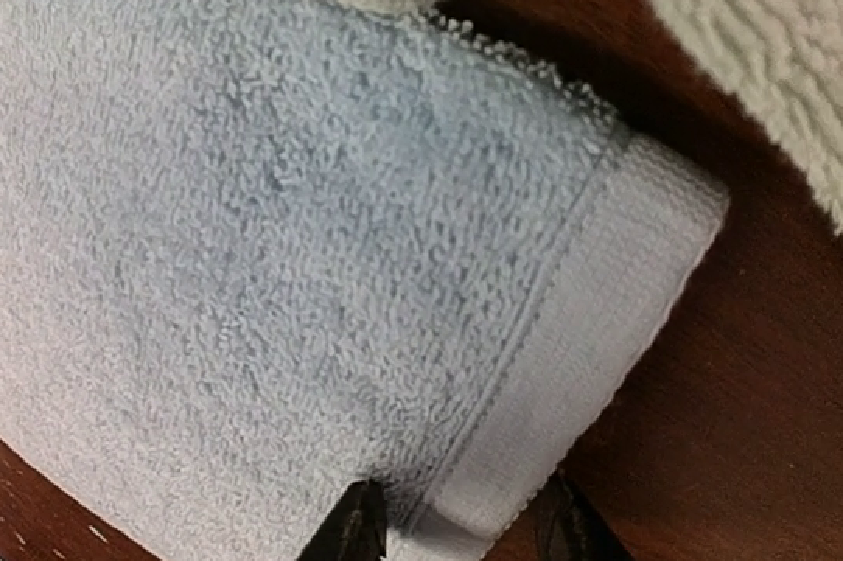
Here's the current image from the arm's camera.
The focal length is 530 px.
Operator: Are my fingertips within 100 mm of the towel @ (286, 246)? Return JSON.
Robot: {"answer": true}
